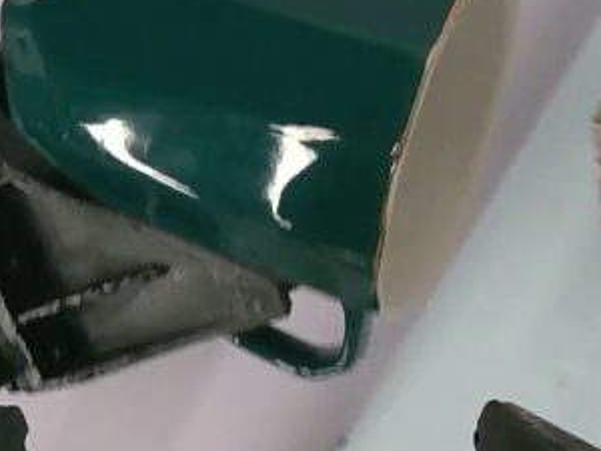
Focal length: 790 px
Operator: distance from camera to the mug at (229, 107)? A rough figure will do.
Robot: 16cm
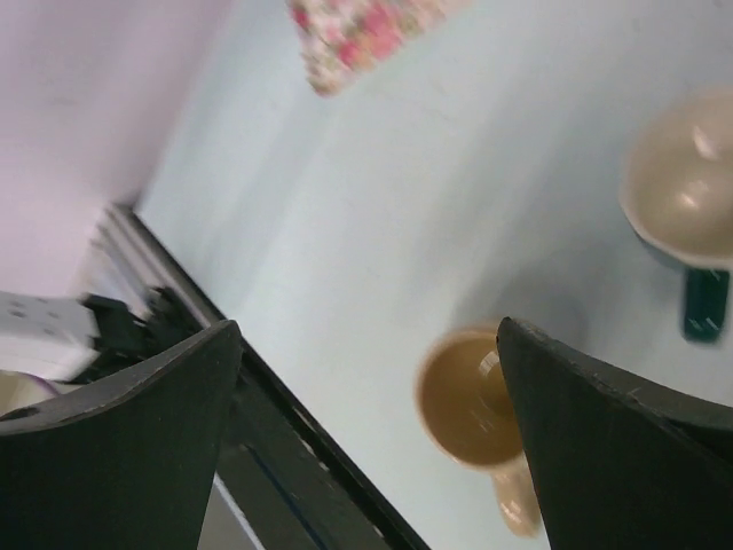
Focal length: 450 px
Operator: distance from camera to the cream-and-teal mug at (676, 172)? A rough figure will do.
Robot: 22cm
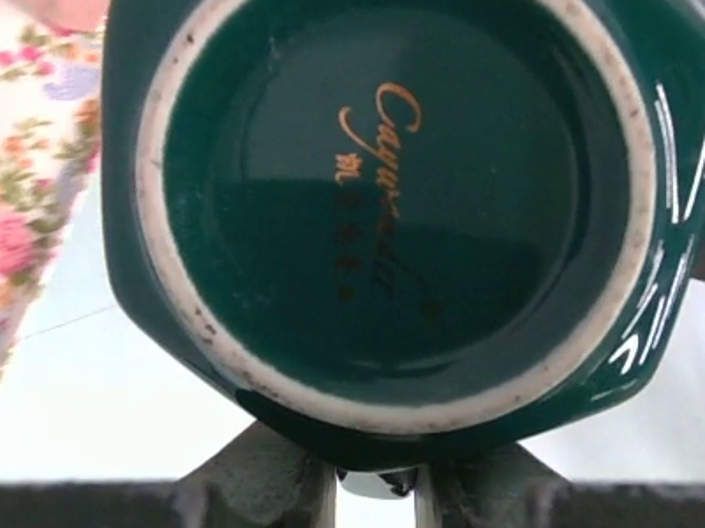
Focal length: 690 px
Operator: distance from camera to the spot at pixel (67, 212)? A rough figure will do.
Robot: 36cm
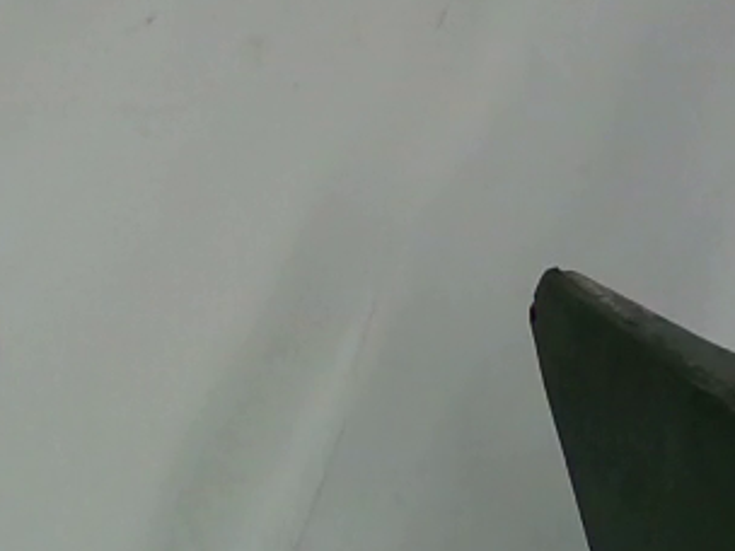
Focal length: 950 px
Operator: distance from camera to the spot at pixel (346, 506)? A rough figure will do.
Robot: 34cm
